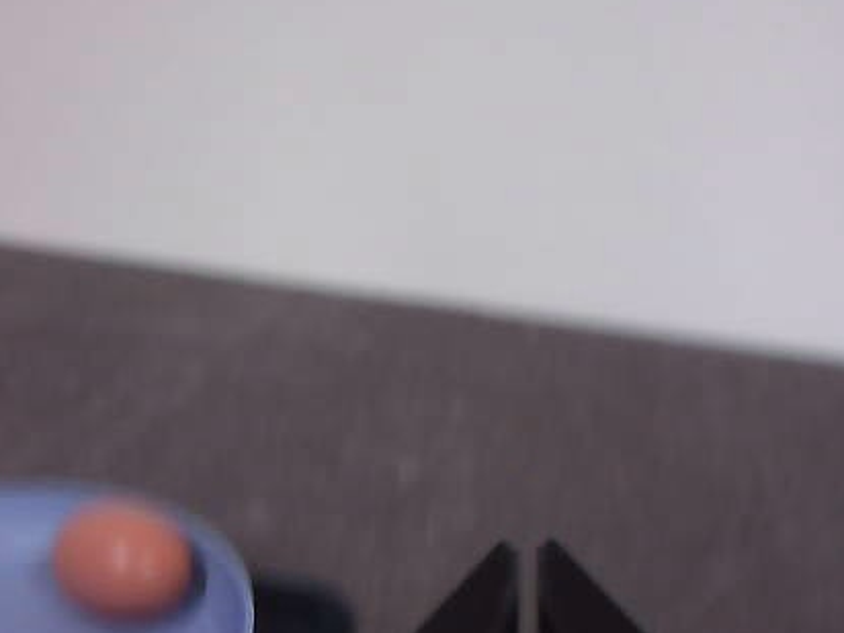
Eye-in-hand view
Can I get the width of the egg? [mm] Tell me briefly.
54 mm wide.
